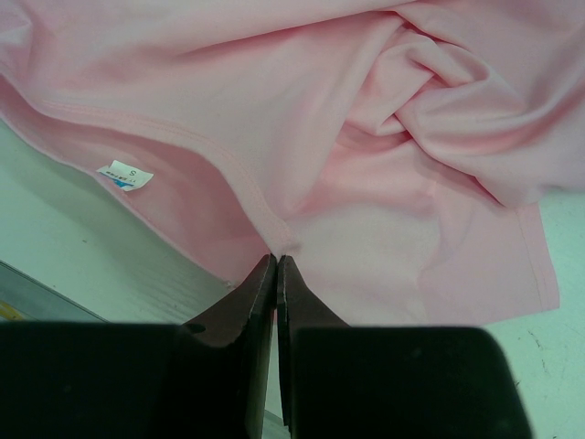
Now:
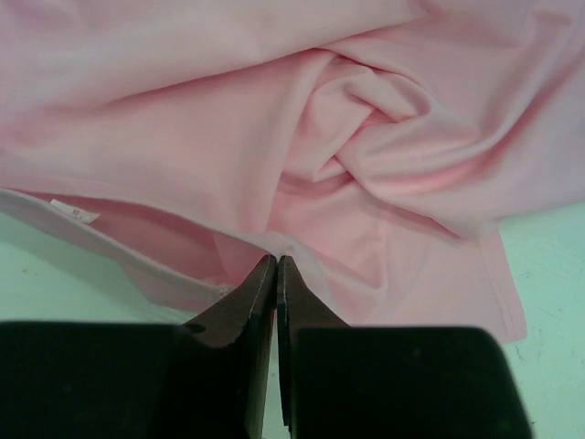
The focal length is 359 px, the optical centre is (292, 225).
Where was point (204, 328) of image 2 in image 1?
on the gripper
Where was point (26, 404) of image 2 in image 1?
on the gripper
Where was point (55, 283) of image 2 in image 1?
[112, 253]
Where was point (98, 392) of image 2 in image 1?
on the gripper
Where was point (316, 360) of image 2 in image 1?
on the gripper
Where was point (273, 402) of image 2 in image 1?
on the gripper
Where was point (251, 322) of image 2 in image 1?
on the gripper
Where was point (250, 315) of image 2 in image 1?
on the gripper
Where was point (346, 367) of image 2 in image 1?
on the gripper
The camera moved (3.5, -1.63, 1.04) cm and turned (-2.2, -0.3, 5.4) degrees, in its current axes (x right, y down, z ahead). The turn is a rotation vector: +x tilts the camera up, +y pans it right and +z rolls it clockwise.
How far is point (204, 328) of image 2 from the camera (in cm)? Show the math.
In image 1: it moves with the camera, so can't triangulate
Estimated depth: about 7.6 cm
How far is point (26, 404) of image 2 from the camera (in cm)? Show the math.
In image 1: it moves with the camera, so can't triangulate
Estimated depth: about 3.0 cm
